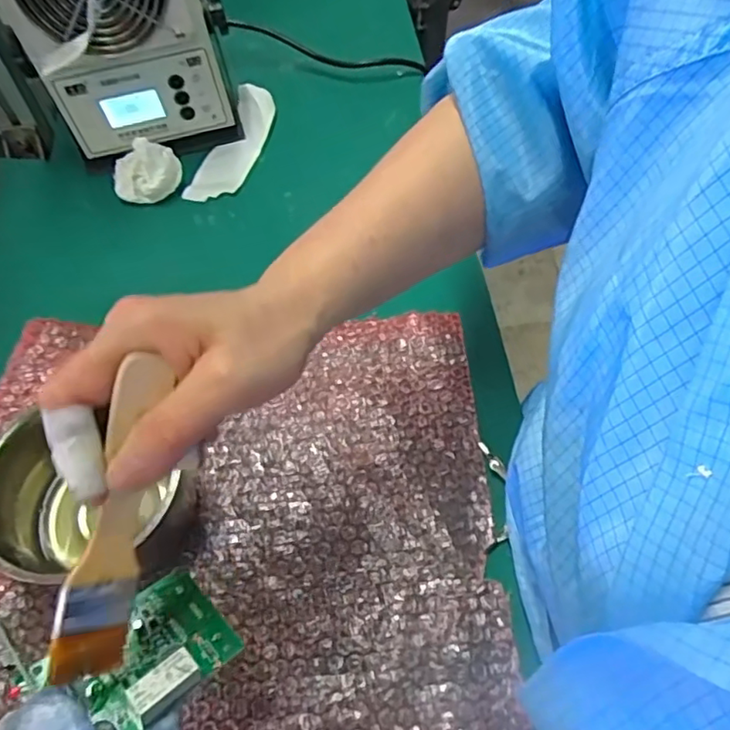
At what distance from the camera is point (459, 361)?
458 mm

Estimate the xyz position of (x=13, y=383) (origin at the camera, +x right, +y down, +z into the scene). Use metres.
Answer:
(-0.256, 0.014, 0.430)

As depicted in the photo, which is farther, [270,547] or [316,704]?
[270,547]

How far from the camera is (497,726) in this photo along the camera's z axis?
1.094 ft

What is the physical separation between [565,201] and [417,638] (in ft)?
0.885

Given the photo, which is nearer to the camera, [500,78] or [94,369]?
[94,369]

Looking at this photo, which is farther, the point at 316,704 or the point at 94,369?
the point at 316,704

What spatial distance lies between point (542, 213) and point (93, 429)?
245 millimetres

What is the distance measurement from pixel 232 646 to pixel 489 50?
1.033 ft

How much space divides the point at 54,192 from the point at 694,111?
586mm

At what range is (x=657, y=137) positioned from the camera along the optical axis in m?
0.213

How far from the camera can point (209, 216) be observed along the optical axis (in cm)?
57.0

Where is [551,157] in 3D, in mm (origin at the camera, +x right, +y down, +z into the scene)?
(93, -103, 293)

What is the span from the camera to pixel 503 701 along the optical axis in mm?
339

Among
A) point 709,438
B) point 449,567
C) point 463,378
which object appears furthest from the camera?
point 463,378

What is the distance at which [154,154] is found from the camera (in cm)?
56.6

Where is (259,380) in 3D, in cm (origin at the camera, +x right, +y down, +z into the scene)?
(-4.1, 0.6, 23.1)

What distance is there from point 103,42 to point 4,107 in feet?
0.517

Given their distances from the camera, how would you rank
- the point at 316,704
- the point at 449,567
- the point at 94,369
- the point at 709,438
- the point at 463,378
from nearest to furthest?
the point at 709,438 < the point at 94,369 < the point at 316,704 < the point at 449,567 < the point at 463,378

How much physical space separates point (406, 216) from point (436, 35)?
181.0 centimetres

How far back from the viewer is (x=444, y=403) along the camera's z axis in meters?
0.442

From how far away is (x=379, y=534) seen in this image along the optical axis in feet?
1.289

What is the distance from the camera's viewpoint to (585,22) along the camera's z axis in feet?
0.816
